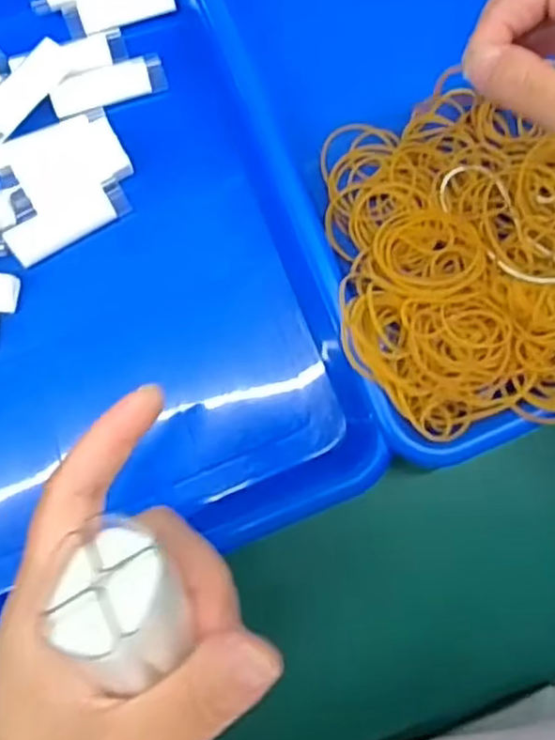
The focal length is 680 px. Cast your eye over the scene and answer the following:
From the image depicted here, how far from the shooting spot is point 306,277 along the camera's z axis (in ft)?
1.180

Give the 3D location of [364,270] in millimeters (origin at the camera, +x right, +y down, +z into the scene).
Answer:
(44, -53, 342)

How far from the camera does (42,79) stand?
13.87 inches

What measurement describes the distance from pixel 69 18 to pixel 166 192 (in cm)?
11.7

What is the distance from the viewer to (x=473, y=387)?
0.343 metres

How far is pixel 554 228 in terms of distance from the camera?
0.348m

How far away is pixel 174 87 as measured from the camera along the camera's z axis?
1.197 feet

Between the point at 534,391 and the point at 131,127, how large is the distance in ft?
0.830

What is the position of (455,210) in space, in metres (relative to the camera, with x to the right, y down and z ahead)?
(0.095, -0.086, 0.349)

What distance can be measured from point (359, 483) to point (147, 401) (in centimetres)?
13.6

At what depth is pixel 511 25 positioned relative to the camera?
235 mm

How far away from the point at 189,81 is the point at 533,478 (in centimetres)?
29.0

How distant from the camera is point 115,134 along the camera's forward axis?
0.354 meters

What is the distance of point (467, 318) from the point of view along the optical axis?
0.347 meters

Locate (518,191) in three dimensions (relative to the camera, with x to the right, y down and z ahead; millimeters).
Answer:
(128, -97, 348)

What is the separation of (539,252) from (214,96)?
194mm

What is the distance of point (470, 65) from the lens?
243 mm

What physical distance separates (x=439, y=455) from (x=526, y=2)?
0.660 feet
